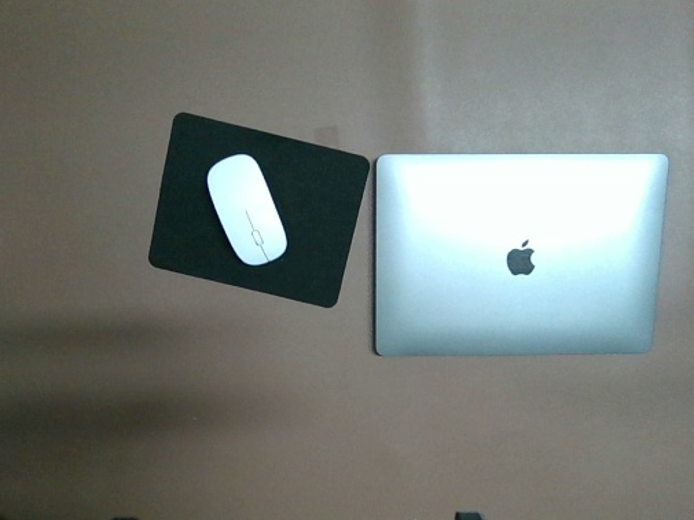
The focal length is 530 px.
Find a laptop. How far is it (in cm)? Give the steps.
Location: (511, 253)
Edges: (375, 255), (658, 255)
Size in the image = 658 - 375 = 283 px
Real size ~ 30.2 cm
Depth = focal length * real size / size in the image = 530 * 30.2 / 283 = 56.6 cm
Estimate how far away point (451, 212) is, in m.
0.554
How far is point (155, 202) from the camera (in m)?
0.556
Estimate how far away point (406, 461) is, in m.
0.607
